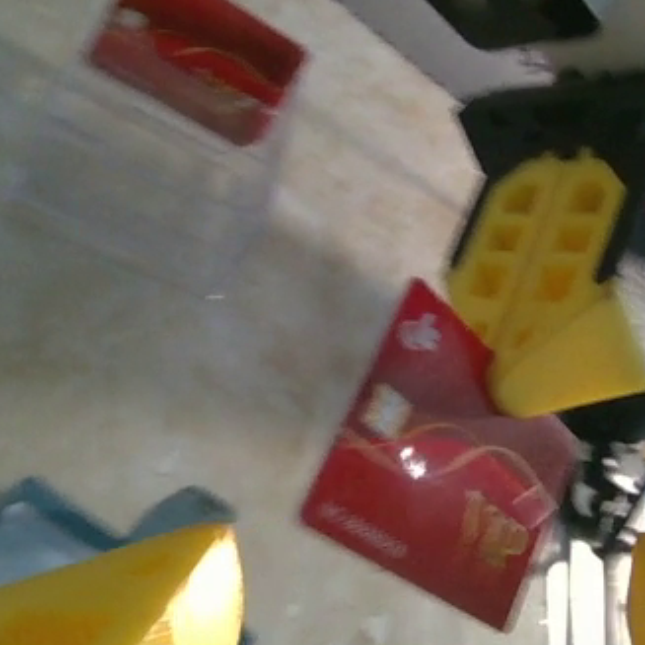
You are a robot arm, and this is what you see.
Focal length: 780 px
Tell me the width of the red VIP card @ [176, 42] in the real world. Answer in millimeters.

59

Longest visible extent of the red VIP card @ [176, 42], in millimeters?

89

